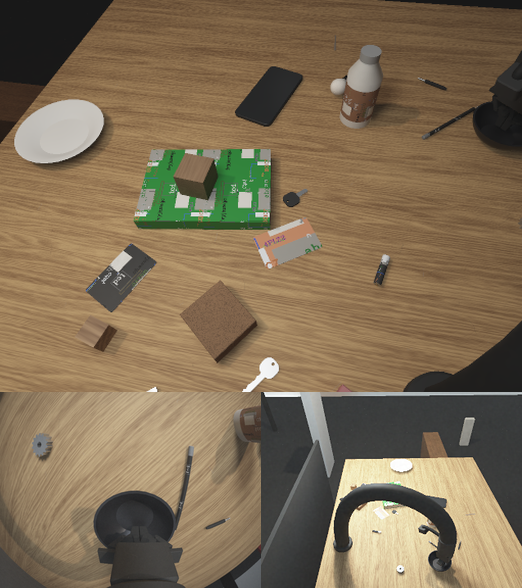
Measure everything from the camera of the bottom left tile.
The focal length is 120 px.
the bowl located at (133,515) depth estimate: 17.0 cm
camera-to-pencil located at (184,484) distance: 15.0 cm
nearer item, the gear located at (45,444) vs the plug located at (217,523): The gear
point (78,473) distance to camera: 15.6 cm
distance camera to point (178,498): 16.4 cm
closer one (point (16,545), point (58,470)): Point (58,470)
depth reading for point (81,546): 20.3 cm
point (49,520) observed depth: 18.7 cm
